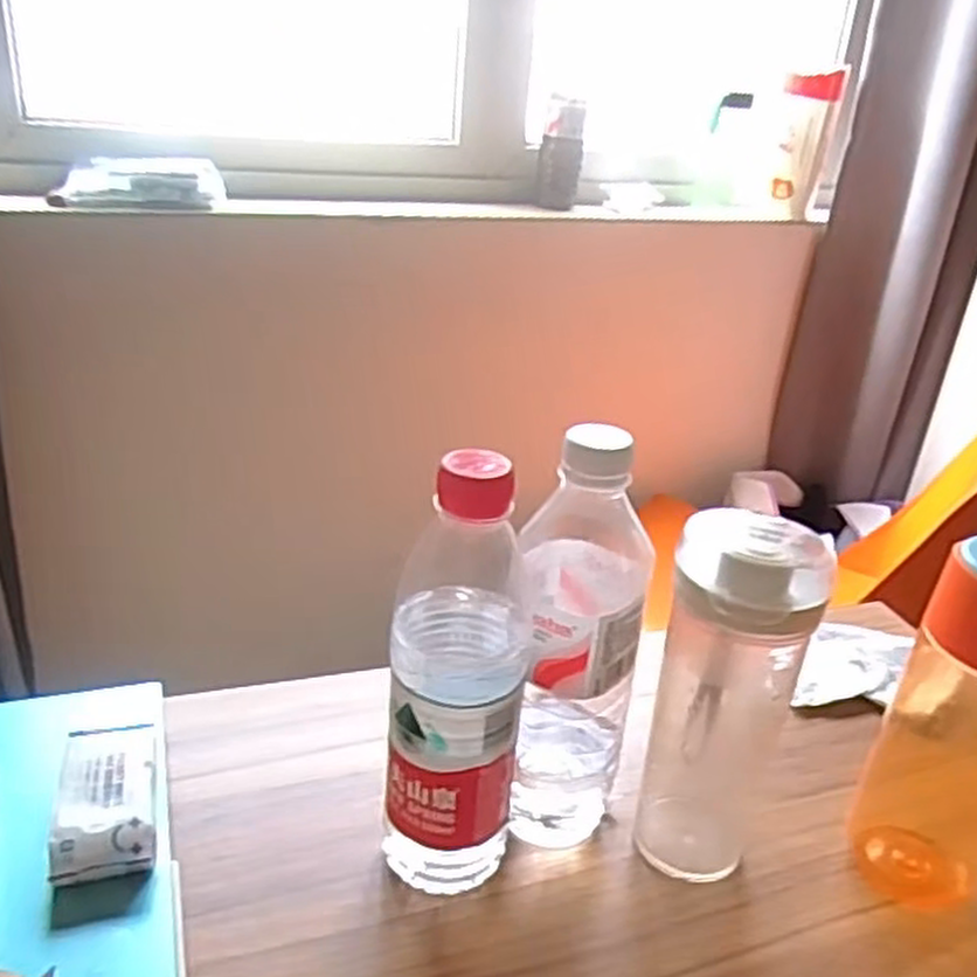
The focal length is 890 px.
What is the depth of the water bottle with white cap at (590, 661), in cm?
44.5
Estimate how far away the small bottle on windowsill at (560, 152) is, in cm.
136.7
